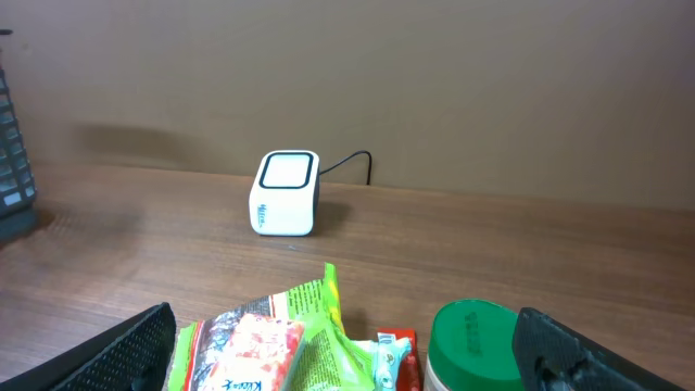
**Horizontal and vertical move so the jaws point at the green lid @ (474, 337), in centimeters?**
right: 8.1, down: 10.3

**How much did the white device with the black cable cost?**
The photo can't show what the white device cost.

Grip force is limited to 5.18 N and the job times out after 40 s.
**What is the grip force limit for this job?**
5.18 N

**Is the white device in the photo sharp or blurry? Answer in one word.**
Sharp

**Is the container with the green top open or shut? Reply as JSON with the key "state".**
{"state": "shut"}

